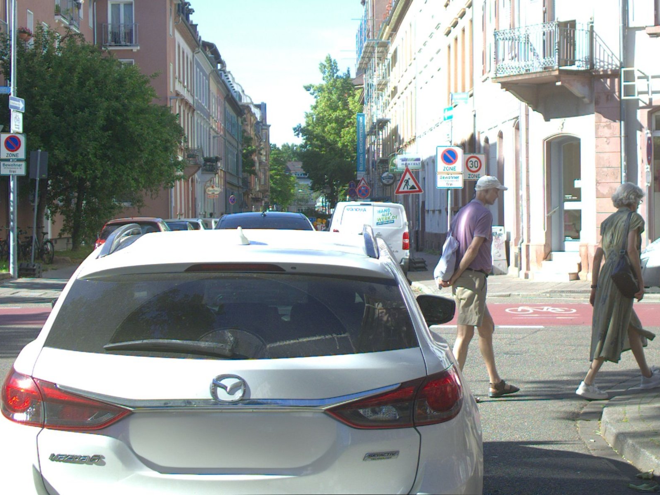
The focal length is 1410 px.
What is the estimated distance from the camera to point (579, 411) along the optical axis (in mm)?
10919

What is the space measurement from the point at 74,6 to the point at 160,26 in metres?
9.76

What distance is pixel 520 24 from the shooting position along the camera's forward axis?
3259cm

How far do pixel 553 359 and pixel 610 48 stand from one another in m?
15.3

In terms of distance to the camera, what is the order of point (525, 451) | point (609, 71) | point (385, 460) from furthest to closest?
point (609, 71) > point (525, 451) > point (385, 460)

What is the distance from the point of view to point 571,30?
28.1m

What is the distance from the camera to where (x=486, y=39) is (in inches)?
1535

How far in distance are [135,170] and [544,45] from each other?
1621 centimetres

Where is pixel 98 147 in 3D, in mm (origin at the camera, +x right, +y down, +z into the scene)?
(-6667, -2860, 40870)

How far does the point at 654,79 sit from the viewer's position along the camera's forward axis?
2815cm

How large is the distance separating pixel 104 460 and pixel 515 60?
3028 centimetres

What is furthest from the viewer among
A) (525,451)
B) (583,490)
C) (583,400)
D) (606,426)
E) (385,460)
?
(583,400)

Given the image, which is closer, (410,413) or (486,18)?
(410,413)

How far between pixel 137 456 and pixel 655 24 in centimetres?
2508

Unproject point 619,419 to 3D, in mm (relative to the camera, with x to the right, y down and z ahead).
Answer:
(2044, 1207, 9961)

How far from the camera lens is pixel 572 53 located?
28.0 metres

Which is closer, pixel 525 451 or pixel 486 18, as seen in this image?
pixel 525 451

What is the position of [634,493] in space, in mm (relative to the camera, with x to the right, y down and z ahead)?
(1705, 1366, 7890)

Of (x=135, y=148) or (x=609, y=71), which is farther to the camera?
(x=135, y=148)

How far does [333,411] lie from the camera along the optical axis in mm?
4540

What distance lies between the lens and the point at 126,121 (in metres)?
43.1

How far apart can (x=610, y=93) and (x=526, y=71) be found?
186 cm

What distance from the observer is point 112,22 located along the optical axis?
223 ft
